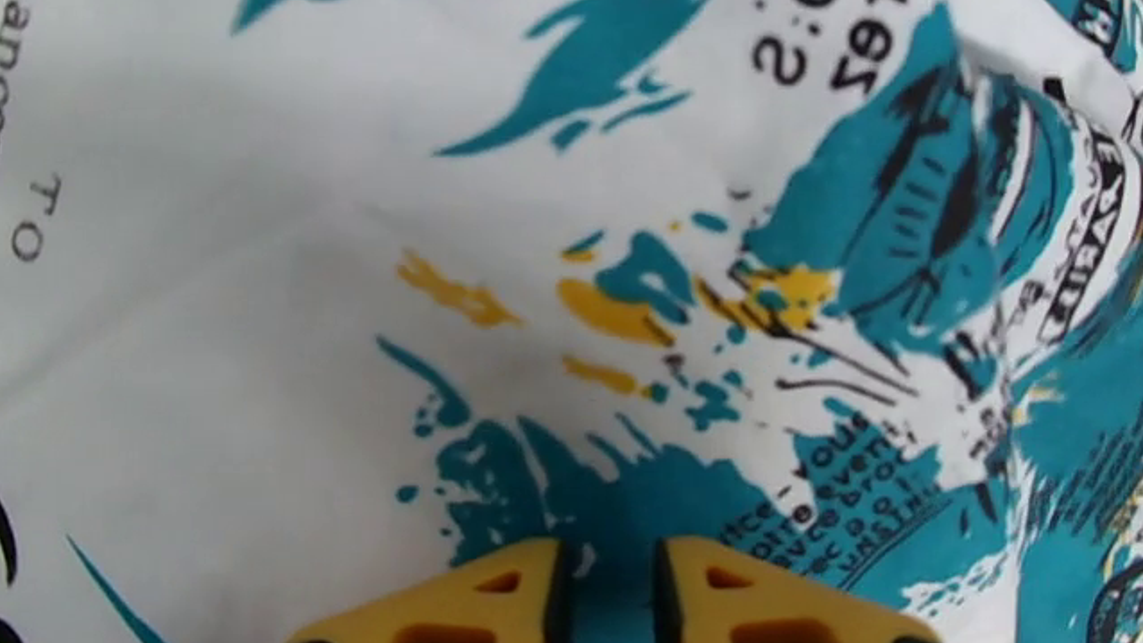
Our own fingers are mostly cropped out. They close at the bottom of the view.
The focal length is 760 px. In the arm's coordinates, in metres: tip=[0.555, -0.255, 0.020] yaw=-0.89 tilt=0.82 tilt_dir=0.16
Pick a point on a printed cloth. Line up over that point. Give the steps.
Printed cloth: pixel (384, 131)
Spot straight below the gripper: (601, 588)
Offset right in the image: about -0.031 m
Offset up in the image: about 0.056 m
Image right, in the arm's axes = (cos(yaw), sin(yaw)) = (cos(-0.89), sin(-0.89)) = (0.629, -0.777)
Image up, in the arm's axes = (-sin(yaw), cos(yaw)) = (0.777, 0.629)
Move = offset right * image right + offset up * image up = -0.031 * (0.629, -0.777) + 0.056 * (0.777, 0.629) = (0.024, 0.059) m
Target = tip + move = (0.555, -0.255) + (0.024, 0.059) = (0.579, -0.196) m
Length of the move = sqrt(0.024^2 + 0.059^2) = 0.064 m
Already lined up (within 0.02 m)? 0.064 >= 0.02, so no
